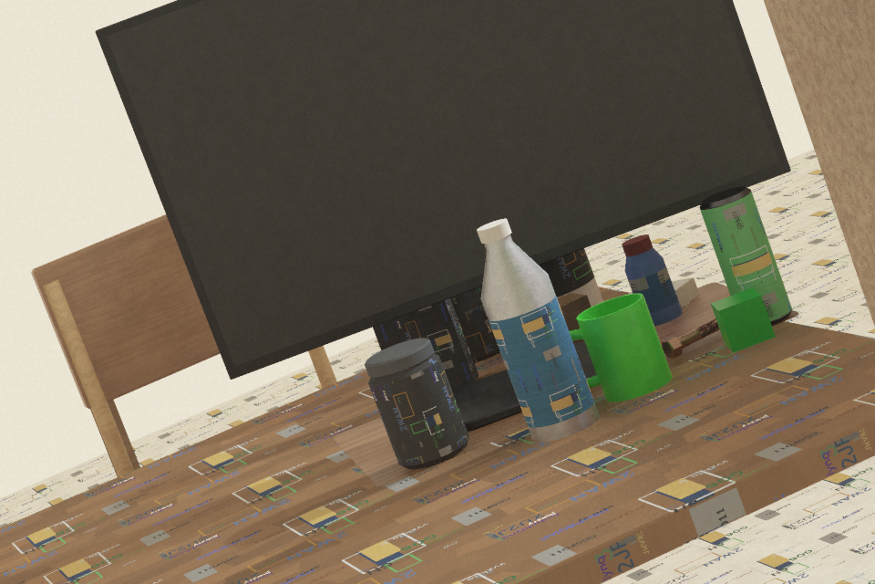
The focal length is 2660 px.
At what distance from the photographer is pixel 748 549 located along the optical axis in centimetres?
444.1

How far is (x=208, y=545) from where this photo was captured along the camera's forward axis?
100.95 inches

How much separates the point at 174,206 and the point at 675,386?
0.54 m

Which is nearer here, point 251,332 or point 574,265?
point 251,332

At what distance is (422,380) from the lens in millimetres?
2531

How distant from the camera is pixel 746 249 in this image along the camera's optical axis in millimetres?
2583

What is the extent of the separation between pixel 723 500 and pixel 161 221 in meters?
2.41

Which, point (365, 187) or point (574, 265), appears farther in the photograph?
point (574, 265)

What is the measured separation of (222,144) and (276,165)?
57 mm

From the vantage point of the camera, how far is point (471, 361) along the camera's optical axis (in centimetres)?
283.6

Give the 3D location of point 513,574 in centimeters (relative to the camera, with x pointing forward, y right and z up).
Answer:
(211.8, 6.1, -22.5)

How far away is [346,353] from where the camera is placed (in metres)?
7.30

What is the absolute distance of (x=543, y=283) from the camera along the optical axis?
2.46m

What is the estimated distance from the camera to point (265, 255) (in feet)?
8.74

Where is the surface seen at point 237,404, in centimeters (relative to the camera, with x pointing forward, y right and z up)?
(716.1, -53.9, -30.3)

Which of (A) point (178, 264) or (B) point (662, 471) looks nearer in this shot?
(B) point (662, 471)

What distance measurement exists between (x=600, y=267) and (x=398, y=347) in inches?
182.58
